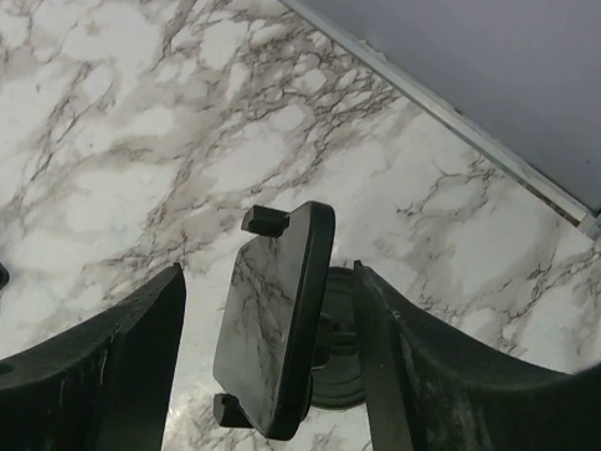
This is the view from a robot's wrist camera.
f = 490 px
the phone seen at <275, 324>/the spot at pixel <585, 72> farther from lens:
the spot at pixel <585, 72>
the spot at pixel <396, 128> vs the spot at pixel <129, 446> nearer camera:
the spot at pixel <129, 446>
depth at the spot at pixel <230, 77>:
0.458 metres
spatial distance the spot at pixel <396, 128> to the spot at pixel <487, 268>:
0.146 metres
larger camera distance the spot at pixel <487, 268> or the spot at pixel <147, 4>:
the spot at pixel <147, 4>
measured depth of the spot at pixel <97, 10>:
0.478 metres
